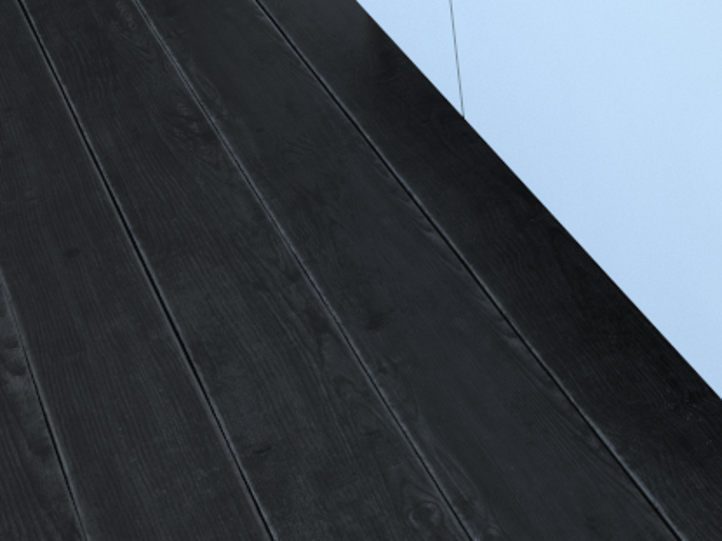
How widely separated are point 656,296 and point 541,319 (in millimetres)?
254

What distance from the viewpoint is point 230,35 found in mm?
2347

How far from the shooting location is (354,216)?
6.43 feet

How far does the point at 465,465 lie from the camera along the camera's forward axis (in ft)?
5.32

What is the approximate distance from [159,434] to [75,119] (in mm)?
695

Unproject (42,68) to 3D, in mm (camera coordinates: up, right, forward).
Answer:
(307, -492, 2337)

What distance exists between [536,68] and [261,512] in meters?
0.53

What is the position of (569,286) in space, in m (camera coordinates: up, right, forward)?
(-0.02, 0.24, 1.81)

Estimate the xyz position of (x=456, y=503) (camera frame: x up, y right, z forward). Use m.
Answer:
(-0.22, 0.09, 1.59)

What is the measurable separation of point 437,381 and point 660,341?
246 millimetres

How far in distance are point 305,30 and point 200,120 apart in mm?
265

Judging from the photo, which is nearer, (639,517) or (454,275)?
(639,517)

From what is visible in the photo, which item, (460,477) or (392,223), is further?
(392,223)

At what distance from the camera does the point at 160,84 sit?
2.26 metres

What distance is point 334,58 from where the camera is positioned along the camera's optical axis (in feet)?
7.41

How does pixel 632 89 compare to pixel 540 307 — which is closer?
pixel 632 89

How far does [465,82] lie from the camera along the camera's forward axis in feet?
6.02

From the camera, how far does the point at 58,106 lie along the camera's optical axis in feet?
7.37

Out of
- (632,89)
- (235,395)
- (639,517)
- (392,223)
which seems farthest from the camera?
(392,223)

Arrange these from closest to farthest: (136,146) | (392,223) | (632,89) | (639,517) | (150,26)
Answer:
(632,89)
(639,517)
(392,223)
(136,146)
(150,26)

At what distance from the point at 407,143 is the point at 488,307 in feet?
1.14

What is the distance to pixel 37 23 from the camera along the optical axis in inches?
96.5

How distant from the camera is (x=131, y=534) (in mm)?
1607
